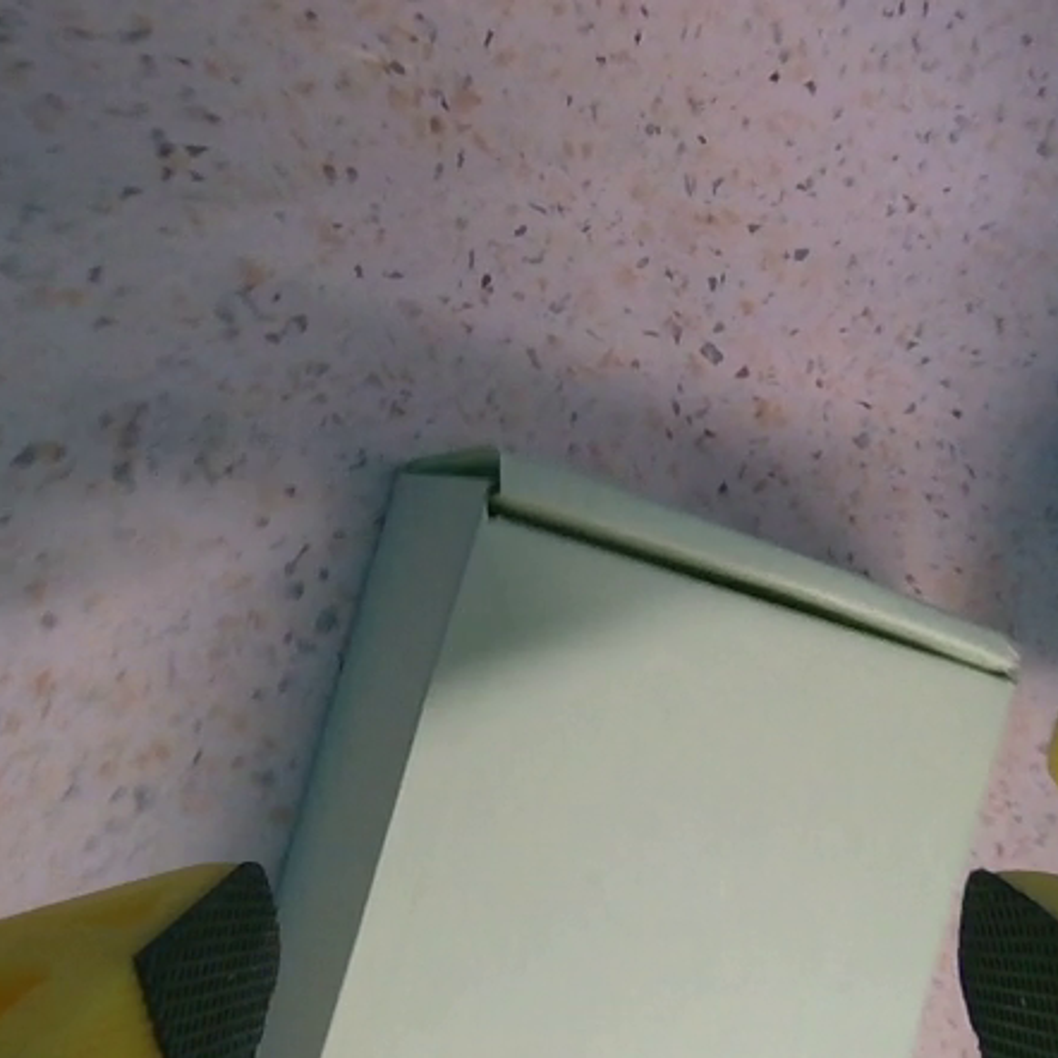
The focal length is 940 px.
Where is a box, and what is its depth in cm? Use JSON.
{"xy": [630, 855], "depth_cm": 13.2}
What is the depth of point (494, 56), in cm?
14.8
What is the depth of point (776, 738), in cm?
14.0
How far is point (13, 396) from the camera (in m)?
0.124
